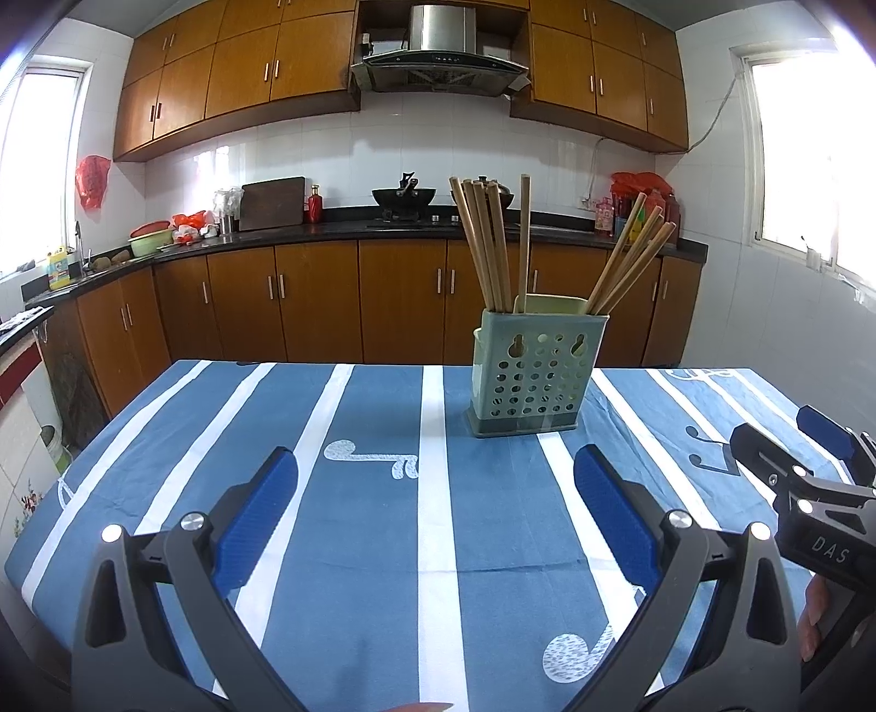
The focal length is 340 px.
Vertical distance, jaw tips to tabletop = 14.4 centimeters.
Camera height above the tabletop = 23.2 centimeters.
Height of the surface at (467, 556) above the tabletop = 0.0 centimeters.
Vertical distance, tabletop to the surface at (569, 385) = 6.2 centimeters.
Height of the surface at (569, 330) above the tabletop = 12.6 centimeters.
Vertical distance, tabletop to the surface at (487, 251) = 20.0 centimeters.
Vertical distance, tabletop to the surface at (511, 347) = 10.6 centimeters.
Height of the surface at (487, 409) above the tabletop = 3.6 centimeters.
